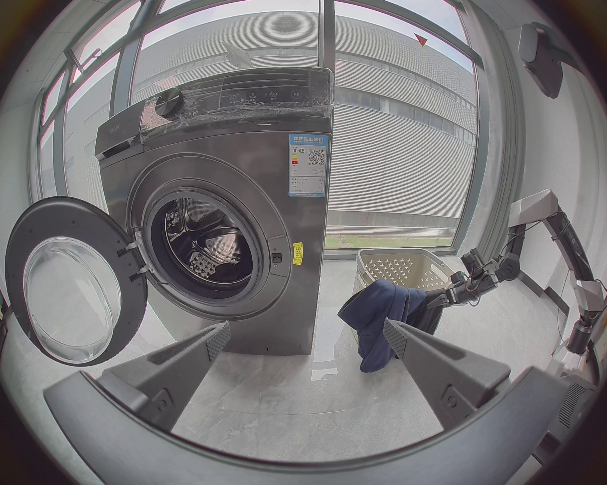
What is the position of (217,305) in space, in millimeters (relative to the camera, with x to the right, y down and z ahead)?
(-250, 186, 427)

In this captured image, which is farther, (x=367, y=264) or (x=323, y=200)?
(x=367, y=264)

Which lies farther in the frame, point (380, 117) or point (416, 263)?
point (380, 117)

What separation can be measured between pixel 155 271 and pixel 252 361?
475mm

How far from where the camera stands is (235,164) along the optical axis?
0.863 ft

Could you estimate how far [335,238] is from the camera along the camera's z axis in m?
1.23

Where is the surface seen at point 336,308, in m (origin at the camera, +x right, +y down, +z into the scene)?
(0.170, 0.340, 0.803)

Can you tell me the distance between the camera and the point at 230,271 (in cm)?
56.3

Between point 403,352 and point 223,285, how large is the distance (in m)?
0.51

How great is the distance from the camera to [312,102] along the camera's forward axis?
21.4cm

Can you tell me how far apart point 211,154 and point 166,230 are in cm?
30.2

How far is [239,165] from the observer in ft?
0.87

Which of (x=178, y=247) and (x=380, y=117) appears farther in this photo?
(x=380, y=117)

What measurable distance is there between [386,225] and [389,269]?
25.37 inches

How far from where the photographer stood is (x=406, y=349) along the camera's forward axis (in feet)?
0.23

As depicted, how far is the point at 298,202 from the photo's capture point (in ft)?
0.98

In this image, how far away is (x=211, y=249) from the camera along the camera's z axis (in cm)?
58.9

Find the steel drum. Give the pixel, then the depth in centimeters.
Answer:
[203,245], 58.8 centimeters
